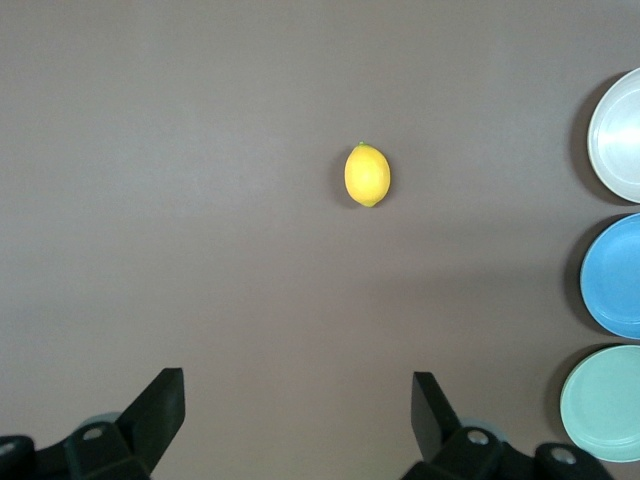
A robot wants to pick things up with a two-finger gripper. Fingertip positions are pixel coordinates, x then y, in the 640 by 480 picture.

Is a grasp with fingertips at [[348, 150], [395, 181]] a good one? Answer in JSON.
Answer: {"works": true}

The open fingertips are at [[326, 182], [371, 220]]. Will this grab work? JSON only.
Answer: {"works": false, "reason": "slips"}

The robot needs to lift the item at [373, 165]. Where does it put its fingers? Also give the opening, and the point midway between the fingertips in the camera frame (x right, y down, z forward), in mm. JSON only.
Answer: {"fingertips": [[341, 159], [390, 193]], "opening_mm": 88, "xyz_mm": [64, -101, 577]}

